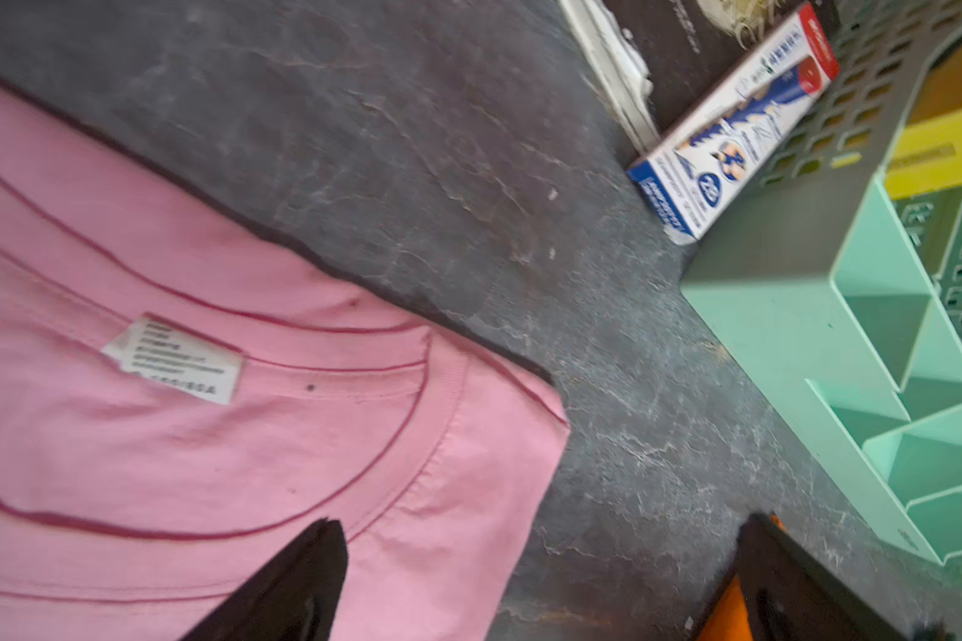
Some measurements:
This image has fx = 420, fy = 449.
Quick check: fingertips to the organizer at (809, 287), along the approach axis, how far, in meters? 0.11 meters
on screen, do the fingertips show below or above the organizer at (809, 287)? Below
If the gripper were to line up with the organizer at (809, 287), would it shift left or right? Right
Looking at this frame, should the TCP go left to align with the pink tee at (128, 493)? Yes
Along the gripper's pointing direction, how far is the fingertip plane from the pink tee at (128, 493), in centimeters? 3 centimeters
